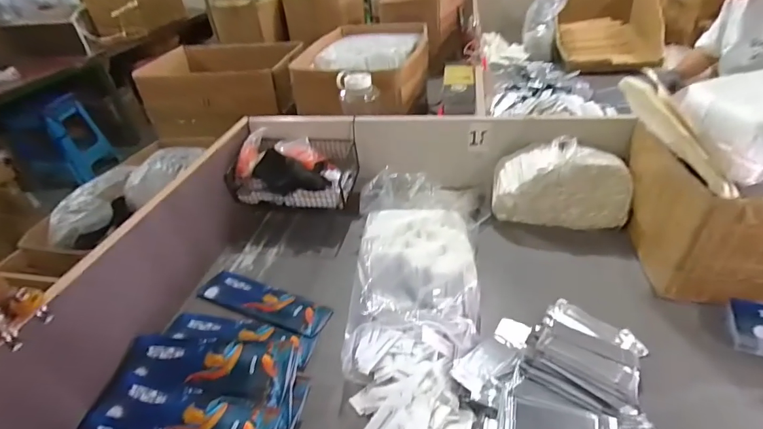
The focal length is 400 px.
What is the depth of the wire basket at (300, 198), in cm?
93.7
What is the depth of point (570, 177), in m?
0.807
